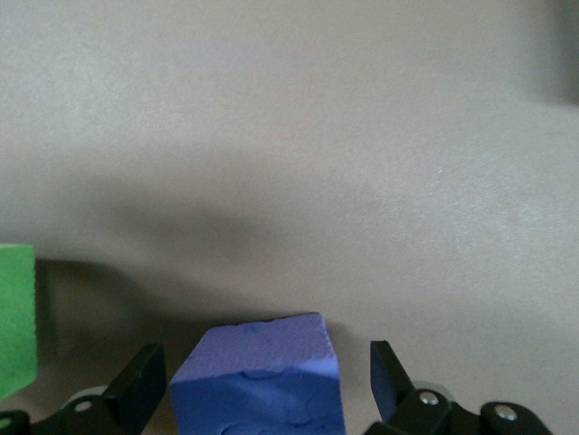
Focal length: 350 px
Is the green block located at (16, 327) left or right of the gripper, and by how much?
Probably 107 mm left.
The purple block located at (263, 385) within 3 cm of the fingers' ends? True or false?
false
